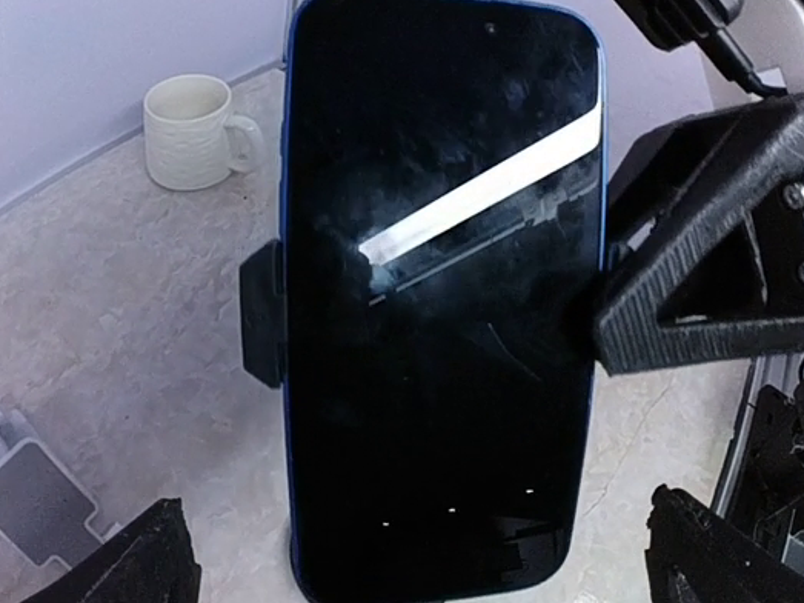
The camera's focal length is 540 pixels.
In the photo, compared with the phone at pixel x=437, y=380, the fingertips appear lower.
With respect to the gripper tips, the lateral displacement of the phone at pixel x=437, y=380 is 4 millimetres right.
